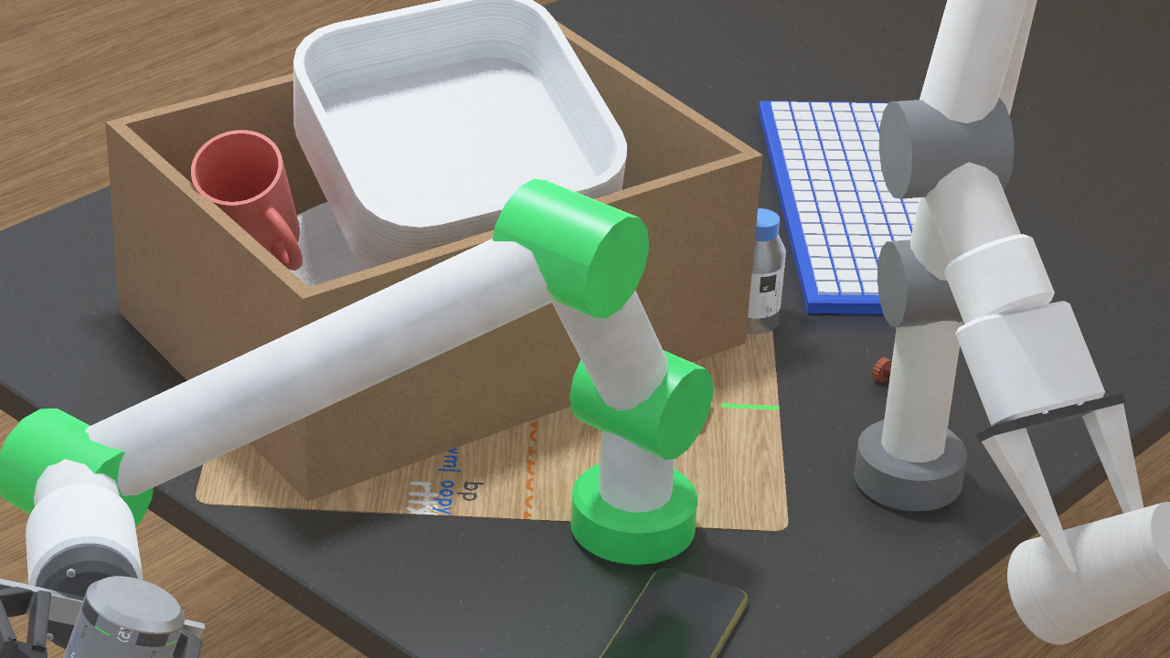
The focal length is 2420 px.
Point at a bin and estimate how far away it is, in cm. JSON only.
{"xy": [446, 121], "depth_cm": 189.2}
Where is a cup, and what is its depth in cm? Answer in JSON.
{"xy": [1101, 578], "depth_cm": 141.2}
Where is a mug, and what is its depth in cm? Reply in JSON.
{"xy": [244, 178], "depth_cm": 182.7}
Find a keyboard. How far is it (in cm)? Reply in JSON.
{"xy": [834, 199], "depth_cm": 210.4}
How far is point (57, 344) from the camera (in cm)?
188.8
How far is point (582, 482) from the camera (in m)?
1.703
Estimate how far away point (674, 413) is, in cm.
162.3
